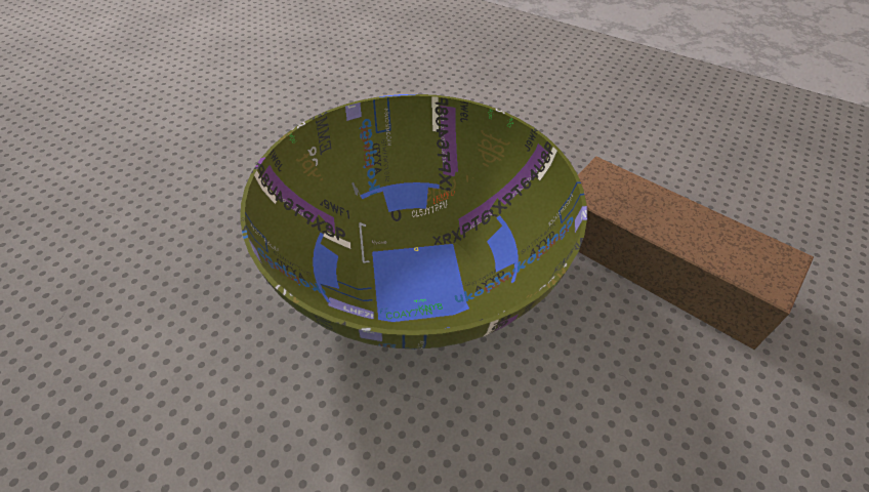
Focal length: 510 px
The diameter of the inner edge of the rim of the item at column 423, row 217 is 15.6 centimetres.
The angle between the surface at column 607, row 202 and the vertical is 90 deg.
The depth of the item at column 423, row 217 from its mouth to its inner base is 6.6 centimetres.
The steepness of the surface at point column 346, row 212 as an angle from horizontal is 47 deg.
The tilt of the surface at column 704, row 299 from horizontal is 90 deg.
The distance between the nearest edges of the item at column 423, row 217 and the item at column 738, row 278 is 1.9 centimetres.
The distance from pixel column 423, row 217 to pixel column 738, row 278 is 17.2 centimetres.
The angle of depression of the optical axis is 49 deg.
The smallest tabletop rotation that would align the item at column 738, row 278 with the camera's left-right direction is 40 deg.
